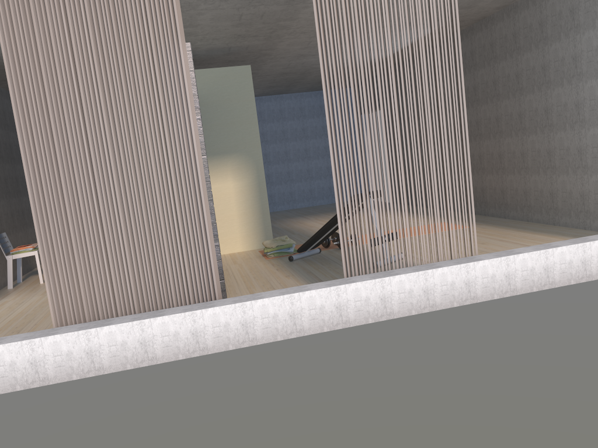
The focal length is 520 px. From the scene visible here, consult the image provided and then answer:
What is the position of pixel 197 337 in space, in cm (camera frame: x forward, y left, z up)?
(344, 67, -76)

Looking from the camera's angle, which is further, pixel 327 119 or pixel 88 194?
pixel 327 119

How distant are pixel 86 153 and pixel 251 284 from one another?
7.41ft

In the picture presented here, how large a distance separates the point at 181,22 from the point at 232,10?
2.06m

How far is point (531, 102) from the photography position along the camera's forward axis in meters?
6.38

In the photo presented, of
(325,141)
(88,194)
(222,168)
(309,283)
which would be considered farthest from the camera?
(325,141)

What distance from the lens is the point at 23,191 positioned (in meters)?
8.02

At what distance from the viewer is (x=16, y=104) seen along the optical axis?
329 centimetres

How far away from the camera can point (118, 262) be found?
3495mm

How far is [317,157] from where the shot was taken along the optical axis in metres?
12.7

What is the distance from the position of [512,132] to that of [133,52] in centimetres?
520

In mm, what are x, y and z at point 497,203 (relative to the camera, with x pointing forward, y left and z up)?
(7398, -2841, 288)

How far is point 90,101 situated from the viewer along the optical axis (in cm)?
338

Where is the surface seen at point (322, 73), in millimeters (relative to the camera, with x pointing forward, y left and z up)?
(3665, -167, 1064)

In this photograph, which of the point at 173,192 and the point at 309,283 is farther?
the point at 309,283

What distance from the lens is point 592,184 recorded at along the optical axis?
562 cm

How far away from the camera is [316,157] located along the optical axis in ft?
41.7

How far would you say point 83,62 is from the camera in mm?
3337

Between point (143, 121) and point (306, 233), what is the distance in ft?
16.5

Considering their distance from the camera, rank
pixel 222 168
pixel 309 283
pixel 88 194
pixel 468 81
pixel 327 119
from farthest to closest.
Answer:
pixel 468 81 → pixel 222 168 → pixel 309 283 → pixel 327 119 → pixel 88 194

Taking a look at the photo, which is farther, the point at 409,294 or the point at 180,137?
the point at 409,294

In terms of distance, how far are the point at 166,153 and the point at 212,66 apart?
5.02m

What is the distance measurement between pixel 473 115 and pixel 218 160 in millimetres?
3805
